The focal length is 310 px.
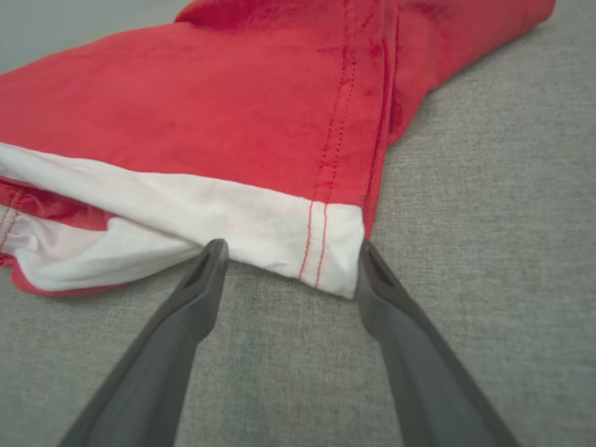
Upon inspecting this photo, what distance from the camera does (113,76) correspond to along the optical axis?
161 millimetres

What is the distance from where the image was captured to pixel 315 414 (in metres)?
0.090

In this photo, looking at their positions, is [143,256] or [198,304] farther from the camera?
[143,256]

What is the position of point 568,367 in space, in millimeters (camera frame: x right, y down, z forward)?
(71, 38, 83)

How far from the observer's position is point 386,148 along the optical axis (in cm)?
12.6

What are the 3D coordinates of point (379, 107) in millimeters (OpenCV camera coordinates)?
(30, -43, 117)

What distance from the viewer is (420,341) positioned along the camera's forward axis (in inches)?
2.75

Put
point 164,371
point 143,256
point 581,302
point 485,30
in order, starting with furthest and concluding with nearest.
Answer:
point 485,30, point 143,256, point 581,302, point 164,371

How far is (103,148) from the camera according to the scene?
133 mm

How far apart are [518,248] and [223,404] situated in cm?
10.6

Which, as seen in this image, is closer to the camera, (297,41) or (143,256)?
(143,256)

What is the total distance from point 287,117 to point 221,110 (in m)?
0.031

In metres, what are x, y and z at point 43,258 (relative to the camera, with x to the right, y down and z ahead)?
(-0.110, 0.015, 0.122)

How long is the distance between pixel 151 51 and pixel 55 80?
0.060 m

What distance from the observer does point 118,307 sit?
12.2cm

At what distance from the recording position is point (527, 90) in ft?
0.417

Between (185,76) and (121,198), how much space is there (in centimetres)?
7.5

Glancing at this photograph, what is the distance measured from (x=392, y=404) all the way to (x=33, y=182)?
0.539 feet

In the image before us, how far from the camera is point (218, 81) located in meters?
0.142

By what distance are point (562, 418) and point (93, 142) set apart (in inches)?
7.61

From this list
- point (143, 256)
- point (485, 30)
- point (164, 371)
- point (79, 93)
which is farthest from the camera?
point (79, 93)

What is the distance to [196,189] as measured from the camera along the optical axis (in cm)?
11.6

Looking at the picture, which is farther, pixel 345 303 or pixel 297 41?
pixel 297 41
